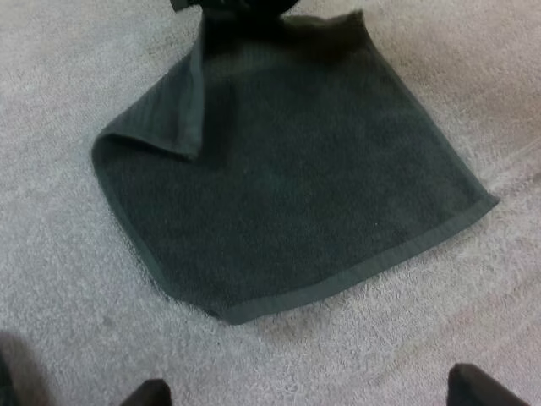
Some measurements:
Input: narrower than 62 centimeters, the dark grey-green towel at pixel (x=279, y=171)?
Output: Yes
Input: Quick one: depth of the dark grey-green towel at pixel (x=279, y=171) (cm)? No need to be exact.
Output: That's 44 centimeters.
